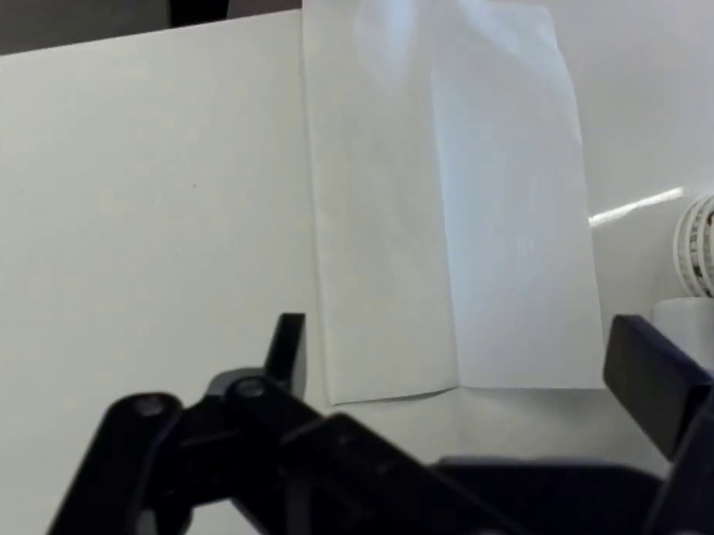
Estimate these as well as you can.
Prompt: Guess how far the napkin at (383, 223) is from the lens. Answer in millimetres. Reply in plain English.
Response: Maybe 316 millimetres.

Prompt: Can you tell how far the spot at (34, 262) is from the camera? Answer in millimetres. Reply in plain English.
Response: Close to 262 millimetres.

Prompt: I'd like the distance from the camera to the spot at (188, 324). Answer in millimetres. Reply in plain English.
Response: Close to 280 millimetres.

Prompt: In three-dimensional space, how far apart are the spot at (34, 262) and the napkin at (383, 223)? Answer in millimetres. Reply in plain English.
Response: The distance is about 176 millimetres.

